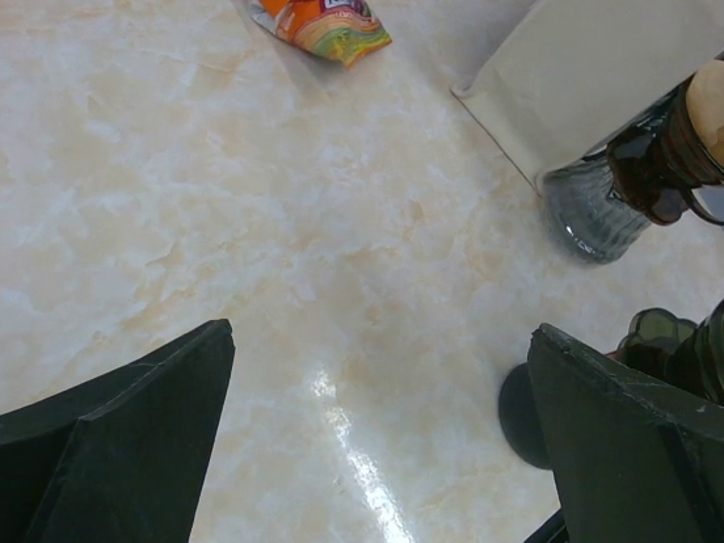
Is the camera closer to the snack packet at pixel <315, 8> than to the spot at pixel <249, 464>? no
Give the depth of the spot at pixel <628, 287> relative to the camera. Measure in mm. I'd estimate 535 mm.
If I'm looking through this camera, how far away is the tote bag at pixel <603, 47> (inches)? I'd say 16.6 in.
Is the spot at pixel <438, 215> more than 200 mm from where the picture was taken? yes
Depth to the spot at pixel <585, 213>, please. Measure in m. Depth: 0.480 m.
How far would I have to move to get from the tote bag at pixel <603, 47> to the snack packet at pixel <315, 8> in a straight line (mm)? I'd say 245 mm.
